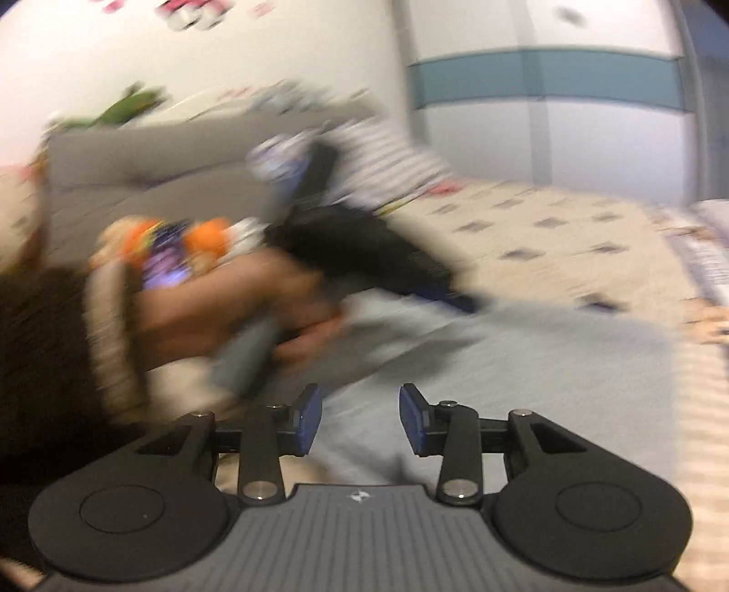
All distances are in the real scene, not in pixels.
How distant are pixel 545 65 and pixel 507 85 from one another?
25.2 centimetres

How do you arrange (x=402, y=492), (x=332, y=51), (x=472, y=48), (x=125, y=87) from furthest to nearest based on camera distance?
(x=332, y=51) → (x=472, y=48) → (x=125, y=87) → (x=402, y=492)

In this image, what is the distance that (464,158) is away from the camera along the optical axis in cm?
168.0

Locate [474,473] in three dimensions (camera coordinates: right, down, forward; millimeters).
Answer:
(23, 33, 60)

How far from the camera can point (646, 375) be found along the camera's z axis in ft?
0.671

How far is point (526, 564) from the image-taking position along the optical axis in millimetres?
35

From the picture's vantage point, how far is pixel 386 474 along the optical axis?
7.26 inches

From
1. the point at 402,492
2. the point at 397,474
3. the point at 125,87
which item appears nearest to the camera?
the point at 402,492

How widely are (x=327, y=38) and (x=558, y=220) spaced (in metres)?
1.700

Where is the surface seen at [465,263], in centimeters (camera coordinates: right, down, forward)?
(17.5, -7.5, 53.9)

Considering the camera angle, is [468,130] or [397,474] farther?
[468,130]

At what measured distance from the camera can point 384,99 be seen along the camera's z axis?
1.750 metres

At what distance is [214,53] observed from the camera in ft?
3.349

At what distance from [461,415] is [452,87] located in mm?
1966

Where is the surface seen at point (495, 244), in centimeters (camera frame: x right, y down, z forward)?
(27.3, -13.0, 63.6)

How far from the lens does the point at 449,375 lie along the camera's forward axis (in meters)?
0.263

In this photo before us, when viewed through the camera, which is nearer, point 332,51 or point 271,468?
point 271,468

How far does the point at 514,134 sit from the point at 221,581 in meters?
1.915

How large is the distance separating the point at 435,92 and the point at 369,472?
197.1 cm

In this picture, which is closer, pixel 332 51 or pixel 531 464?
pixel 531 464

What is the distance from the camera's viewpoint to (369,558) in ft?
0.131

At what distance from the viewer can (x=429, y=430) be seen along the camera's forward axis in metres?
0.091

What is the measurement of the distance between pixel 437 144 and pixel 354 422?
1864 mm
